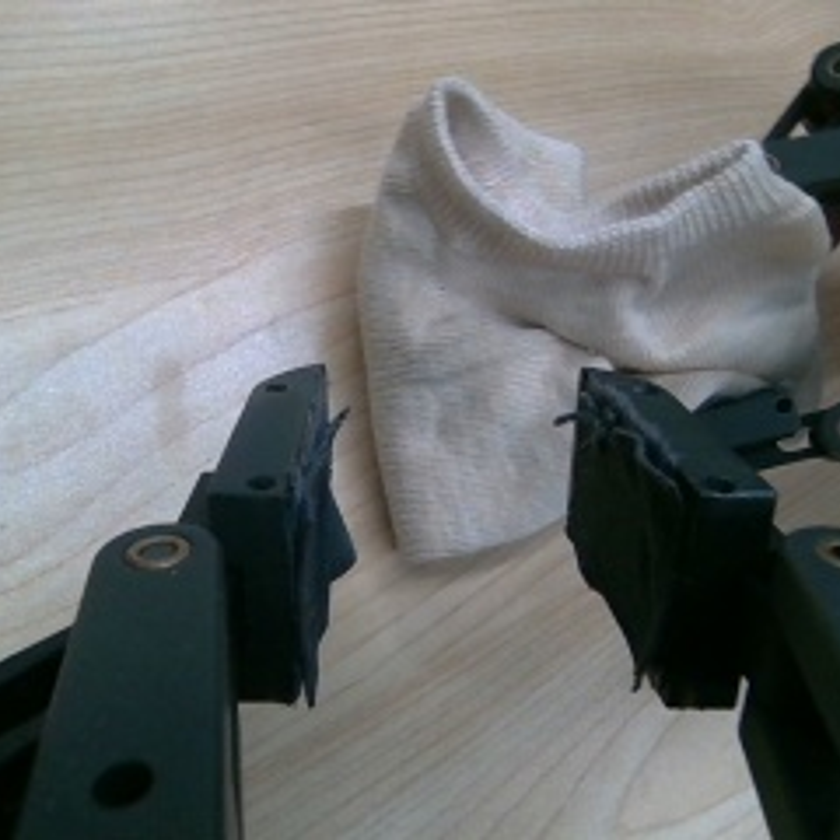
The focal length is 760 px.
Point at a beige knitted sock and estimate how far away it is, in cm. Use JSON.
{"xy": [530, 285], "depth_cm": 13.7}
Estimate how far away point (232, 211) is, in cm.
15.5
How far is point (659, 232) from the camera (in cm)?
12.5
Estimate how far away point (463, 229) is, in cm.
13.4
